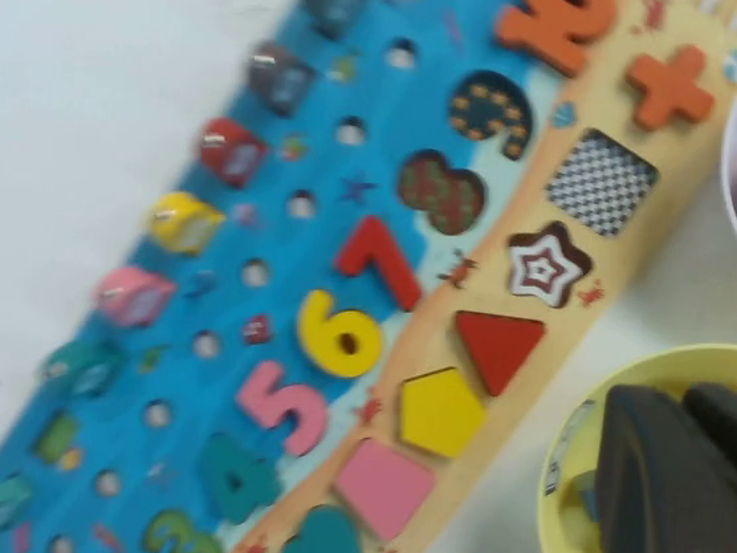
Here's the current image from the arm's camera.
[INFO] point (259, 480) camera range: 36.4 cm
[INFO] measured depth of point (390, 476): 35.1 cm
[INFO] point (78, 304) camera distance: 39.2 cm
[INFO] depth of point (285, 537): 36.3 cm
[INFO] distance from camera to point (89, 224): 39.5 cm
[INFO] point (618, 320) distance to camera: 34.2 cm
[INFO] lens-to-point (438, 181) distance: 36.0 cm
